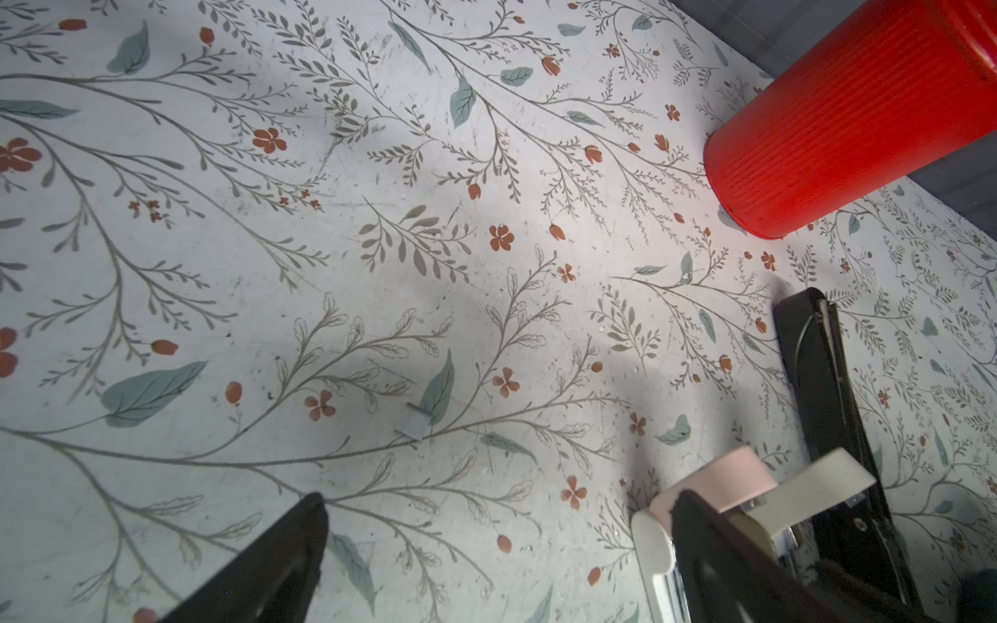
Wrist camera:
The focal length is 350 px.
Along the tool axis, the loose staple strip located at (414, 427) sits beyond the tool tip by 6.2 centimeters.
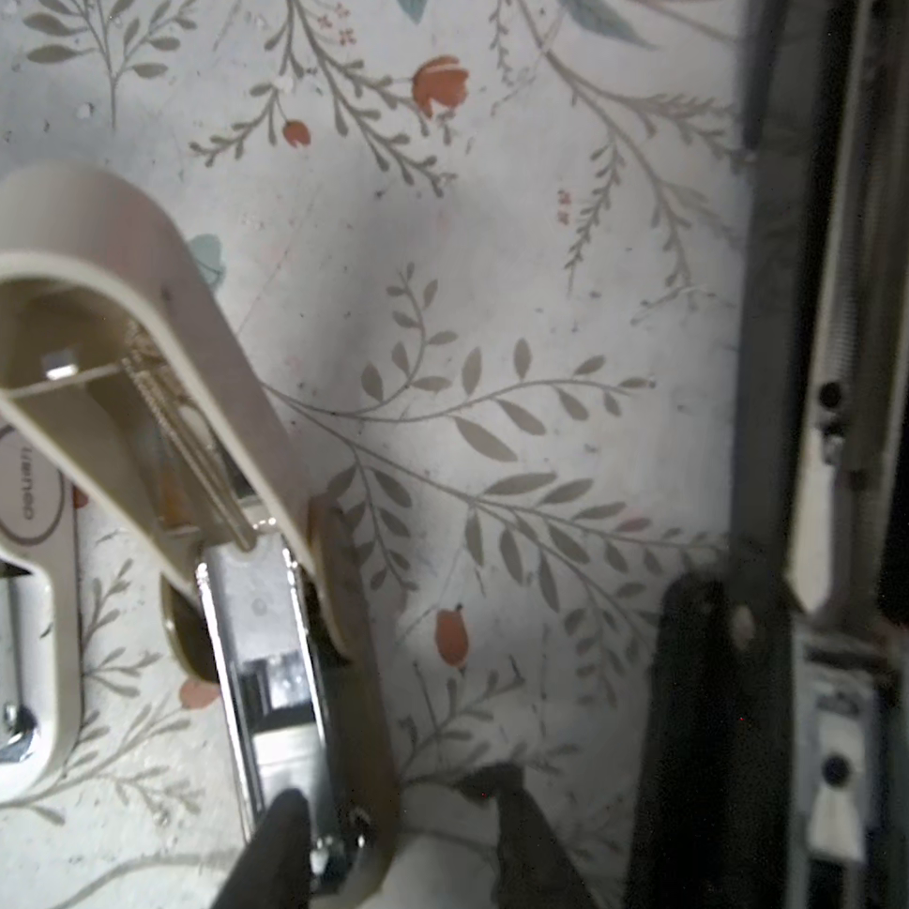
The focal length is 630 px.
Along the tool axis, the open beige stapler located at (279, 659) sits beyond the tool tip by 1.6 centimeters.
